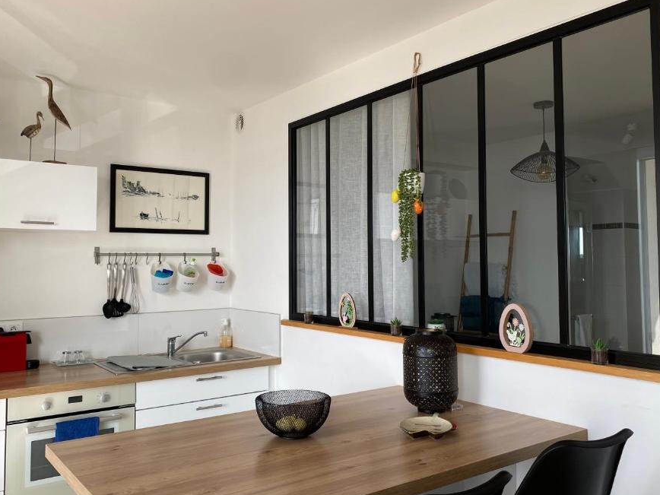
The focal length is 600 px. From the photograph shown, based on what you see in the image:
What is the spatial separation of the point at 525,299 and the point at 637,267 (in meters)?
0.46

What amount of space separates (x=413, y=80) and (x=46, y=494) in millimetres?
2668

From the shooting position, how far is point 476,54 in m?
2.54

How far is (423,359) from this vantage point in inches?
89.5

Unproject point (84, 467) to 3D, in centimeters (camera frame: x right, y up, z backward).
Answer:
(-67, -60, -163)

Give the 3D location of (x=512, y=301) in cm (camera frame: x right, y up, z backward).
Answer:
(74, -22, -245)

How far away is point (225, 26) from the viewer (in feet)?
8.84

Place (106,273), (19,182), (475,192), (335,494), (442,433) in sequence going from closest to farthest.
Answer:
(335,494)
(442,433)
(475,192)
(19,182)
(106,273)

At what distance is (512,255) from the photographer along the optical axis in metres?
2.45

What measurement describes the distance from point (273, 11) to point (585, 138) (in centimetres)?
138

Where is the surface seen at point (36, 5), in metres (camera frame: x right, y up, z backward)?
(-1.23, 1.01, -2.44)

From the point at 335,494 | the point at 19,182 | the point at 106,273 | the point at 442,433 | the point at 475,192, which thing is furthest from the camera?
the point at 106,273

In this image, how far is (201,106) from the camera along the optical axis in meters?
4.05

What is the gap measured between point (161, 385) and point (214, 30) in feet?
6.22

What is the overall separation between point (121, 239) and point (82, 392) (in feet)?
3.71

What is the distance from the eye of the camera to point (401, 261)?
291 cm

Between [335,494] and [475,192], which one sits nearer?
[335,494]

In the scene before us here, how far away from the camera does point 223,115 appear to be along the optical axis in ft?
14.0

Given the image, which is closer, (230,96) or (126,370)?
(126,370)

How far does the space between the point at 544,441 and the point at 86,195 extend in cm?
266

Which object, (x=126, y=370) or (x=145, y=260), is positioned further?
(x=145, y=260)

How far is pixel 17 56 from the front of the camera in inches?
119

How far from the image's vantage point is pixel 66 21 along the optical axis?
2610 mm
